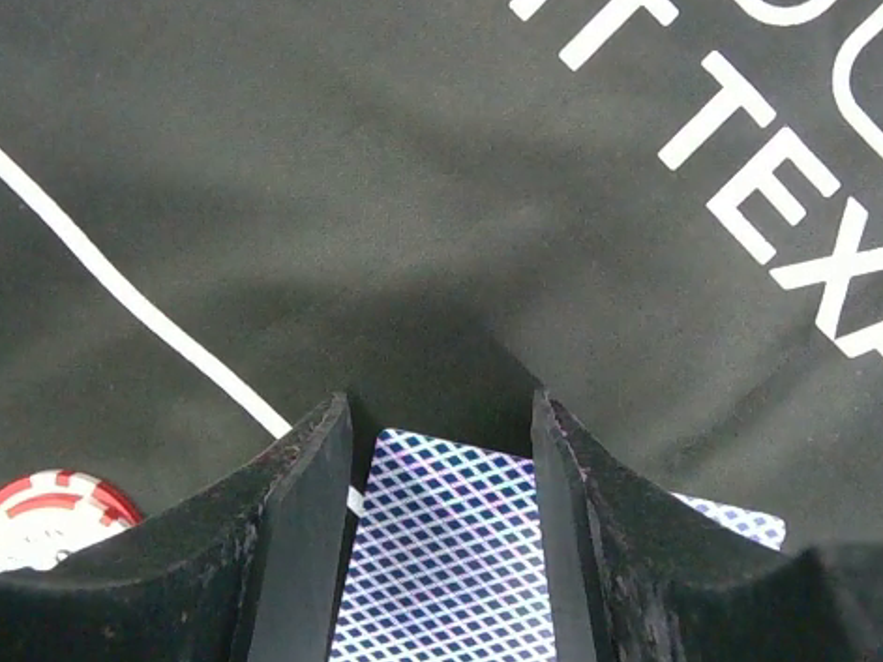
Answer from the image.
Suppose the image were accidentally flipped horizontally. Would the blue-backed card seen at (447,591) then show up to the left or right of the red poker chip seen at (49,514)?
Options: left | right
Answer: left
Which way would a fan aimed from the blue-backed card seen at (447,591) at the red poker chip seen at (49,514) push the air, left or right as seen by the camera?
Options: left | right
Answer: left
